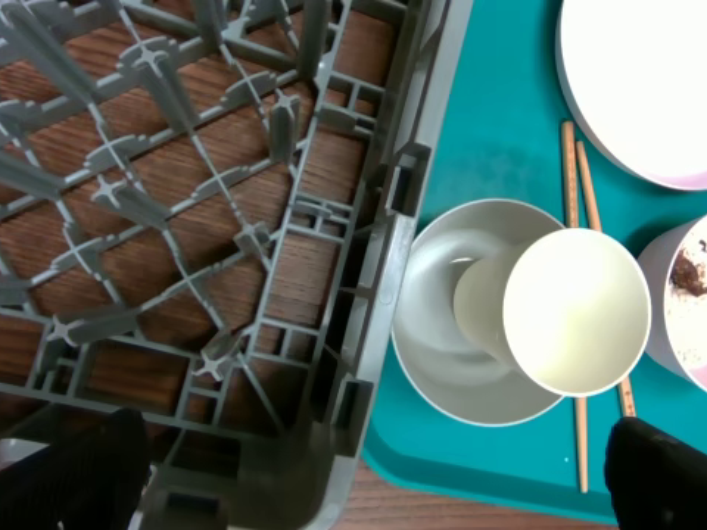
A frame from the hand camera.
Input: How far is it from pixel [394, 81] over to pixel [183, 99], in mm?
Output: The actual distance between pixel [394, 81] and pixel [183, 99] is close to 115 mm.
Input: At what distance from the camera does pixel [108, 308] appear, in mm?
Output: The camera depth at pixel [108, 308] is 237 mm.
Input: Checking: how far is pixel [183, 99] from my camera right now, in mm?
Output: Measured from the camera, pixel [183, 99] is 215 mm away.
